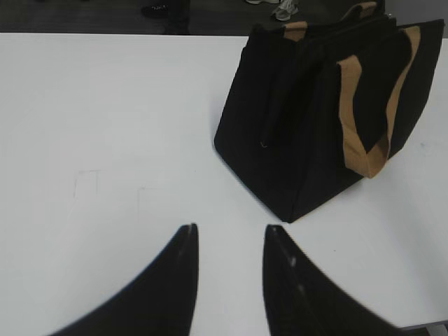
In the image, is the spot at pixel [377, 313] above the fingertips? no
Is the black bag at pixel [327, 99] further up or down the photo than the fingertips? up
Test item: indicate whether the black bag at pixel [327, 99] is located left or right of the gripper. right
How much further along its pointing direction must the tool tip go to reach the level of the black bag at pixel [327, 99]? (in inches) 8.0
